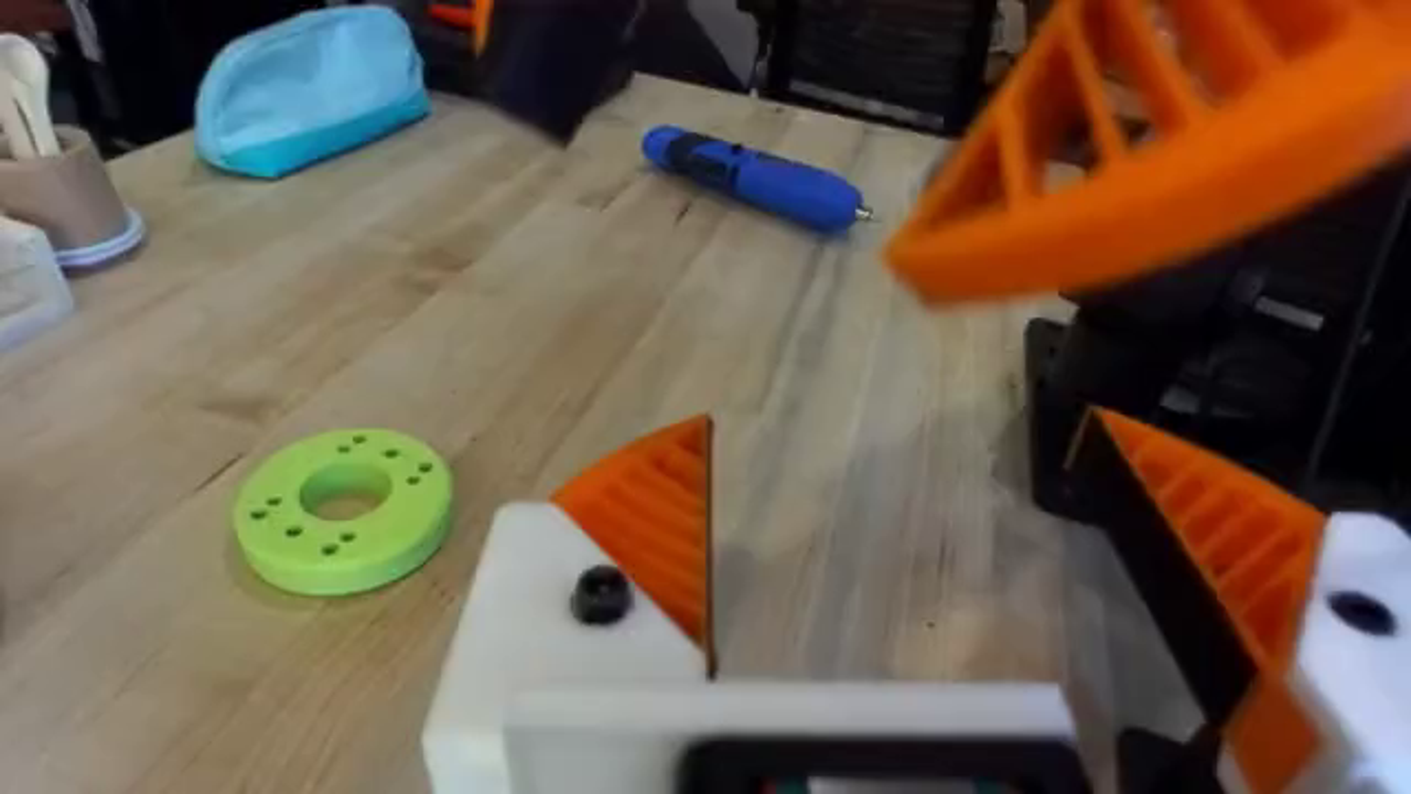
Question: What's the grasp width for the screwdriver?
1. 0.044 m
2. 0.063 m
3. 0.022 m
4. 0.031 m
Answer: 1

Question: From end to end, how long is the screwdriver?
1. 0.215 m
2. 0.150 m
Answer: 1

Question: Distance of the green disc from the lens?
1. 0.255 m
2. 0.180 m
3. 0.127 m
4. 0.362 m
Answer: 4

